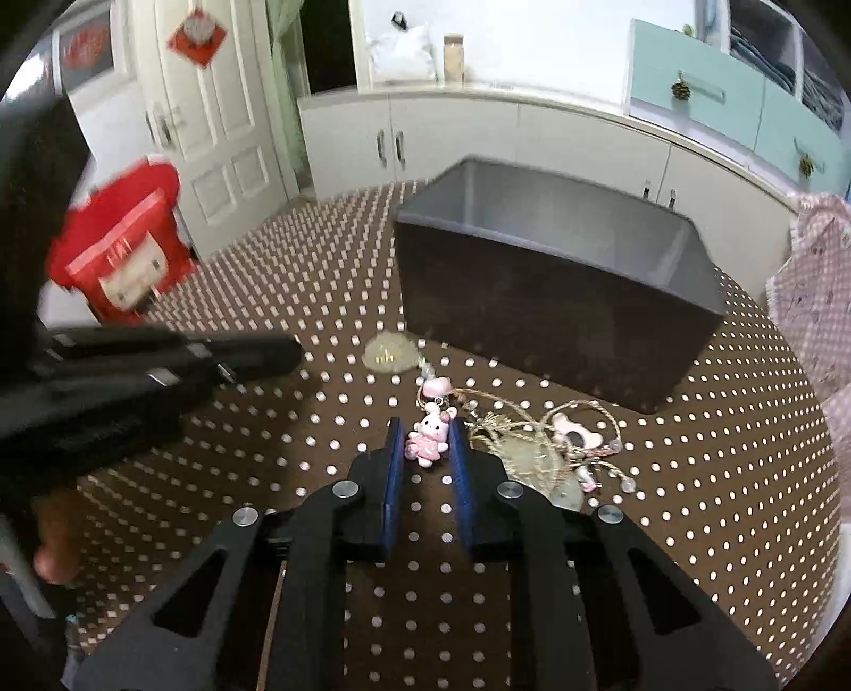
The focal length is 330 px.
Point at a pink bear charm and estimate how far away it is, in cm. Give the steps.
Pixel: (426, 442)
Opposite edges: (417, 460), (446, 409)
Apparent size = √((446 − 417)² + (460 − 409)²) = 59 px
Real size ≈ 2.3 cm
Distance = focal length × real size ÷ apparent size = 330 × 2.3 ÷ 59 = 12.9 cm
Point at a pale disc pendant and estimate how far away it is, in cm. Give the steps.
Pixel: (388, 353)
Opposite edges: (364, 352), (419, 352)
Apparent size = 419 − 364 = 55 px
Real size ≈ 2.8 cm
Distance = focal length × real size ÷ apparent size = 330 × 2.8 ÷ 55 = 16.8 cm
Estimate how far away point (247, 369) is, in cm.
11.0
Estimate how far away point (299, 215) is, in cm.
28.1
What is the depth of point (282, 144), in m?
1.69
